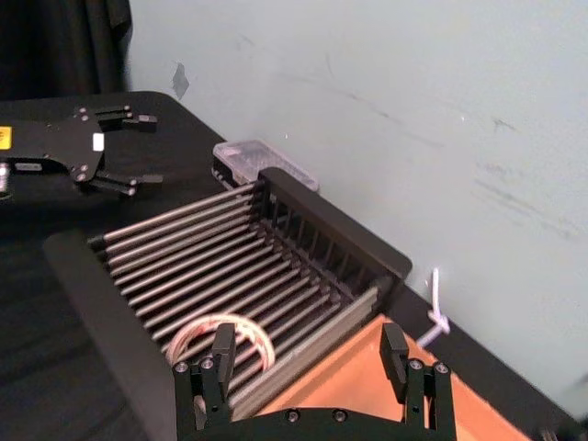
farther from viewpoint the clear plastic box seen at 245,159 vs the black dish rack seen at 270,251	The clear plastic box.
